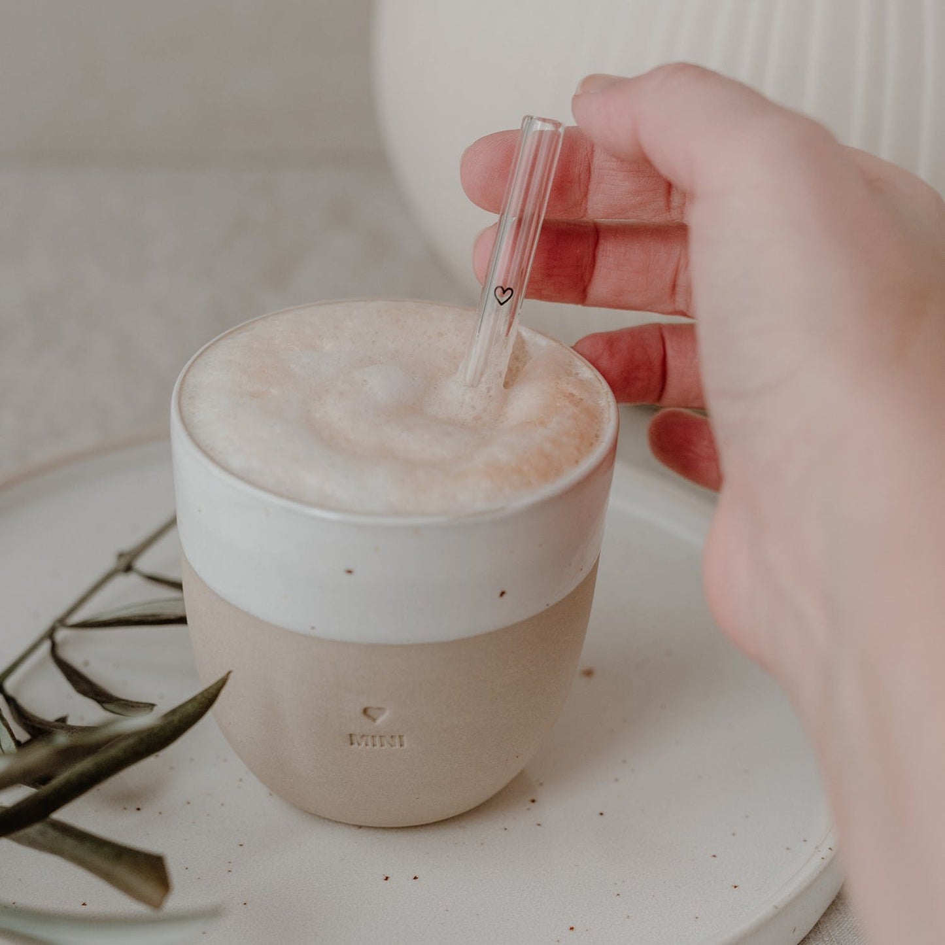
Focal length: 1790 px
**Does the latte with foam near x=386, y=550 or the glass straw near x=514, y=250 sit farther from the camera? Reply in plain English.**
Out of the latte with foam near x=386, y=550 and the glass straw near x=514, y=250, the one further from the camera is the glass straw.

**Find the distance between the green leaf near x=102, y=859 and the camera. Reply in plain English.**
The distance from the camera to the green leaf near x=102, y=859 is 31 cm.

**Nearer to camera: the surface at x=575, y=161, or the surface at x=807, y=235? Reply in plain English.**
Looking at the surface at x=575, y=161 and the surface at x=807, y=235, the camera sits closer to the surface at x=807, y=235.

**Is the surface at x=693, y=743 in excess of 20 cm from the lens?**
Yes

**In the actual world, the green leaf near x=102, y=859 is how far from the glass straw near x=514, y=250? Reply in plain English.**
Measured point to point, the green leaf near x=102, y=859 and the glass straw near x=514, y=250 are 14 cm apart.

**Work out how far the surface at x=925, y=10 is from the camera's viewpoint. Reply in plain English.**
The distance from the camera to the surface at x=925, y=10 is 42 cm.

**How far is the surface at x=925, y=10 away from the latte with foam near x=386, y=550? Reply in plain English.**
The surface at x=925, y=10 and the latte with foam near x=386, y=550 are 21 cm apart.

